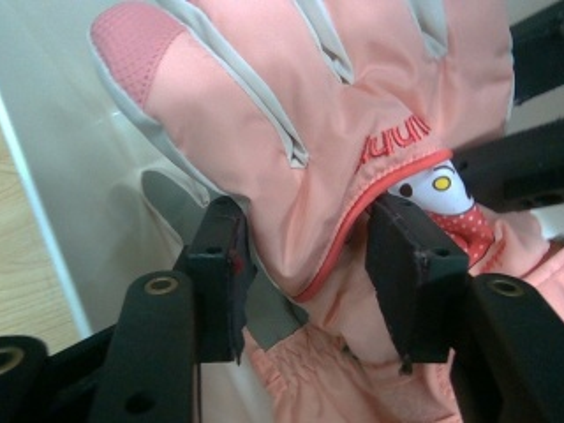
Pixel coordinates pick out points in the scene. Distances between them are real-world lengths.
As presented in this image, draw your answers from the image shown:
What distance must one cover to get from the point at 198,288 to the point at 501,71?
94 mm

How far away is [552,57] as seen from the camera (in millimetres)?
114

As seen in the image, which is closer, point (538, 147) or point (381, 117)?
point (538, 147)

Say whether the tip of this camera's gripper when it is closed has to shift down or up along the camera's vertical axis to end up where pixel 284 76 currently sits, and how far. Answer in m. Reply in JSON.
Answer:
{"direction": "up", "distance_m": 0.042}

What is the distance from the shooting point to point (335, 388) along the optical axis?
19.0 cm

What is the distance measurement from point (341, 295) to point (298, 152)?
2.09 inches

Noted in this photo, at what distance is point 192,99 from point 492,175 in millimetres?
72

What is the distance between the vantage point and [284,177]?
10.0cm

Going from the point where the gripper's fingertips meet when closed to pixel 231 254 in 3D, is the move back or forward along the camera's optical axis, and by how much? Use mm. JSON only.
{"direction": "back", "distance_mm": 36}

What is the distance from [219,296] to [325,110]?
2.56 inches

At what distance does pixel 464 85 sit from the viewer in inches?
4.03

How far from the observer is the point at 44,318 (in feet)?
0.663

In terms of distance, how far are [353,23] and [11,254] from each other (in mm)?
216

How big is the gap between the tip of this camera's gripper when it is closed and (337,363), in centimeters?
10.8

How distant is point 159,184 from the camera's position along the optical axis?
22.1 centimetres

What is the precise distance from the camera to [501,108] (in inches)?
4.10

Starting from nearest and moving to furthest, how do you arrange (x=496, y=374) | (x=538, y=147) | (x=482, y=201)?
(x=496, y=374) → (x=538, y=147) → (x=482, y=201)

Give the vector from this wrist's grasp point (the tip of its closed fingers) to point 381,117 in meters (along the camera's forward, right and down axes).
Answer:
(0.002, 0.023, -0.036)

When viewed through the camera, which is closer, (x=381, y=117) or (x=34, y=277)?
(x=381, y=117)

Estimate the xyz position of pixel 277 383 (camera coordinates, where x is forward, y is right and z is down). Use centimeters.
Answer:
(19.3, -0.2, 8.7)

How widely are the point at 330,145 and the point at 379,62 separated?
0.030 m

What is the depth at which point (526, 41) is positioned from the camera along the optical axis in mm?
103

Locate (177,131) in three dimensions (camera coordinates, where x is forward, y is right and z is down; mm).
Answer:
(92, -25, -19)

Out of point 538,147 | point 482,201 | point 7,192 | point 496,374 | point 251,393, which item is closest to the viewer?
point 496,374

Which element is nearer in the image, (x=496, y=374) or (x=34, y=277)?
(x=496, y=374)

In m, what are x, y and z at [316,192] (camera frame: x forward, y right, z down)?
(0.102, 0.009, -0.005)

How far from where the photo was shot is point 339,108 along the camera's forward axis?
4.49 inches
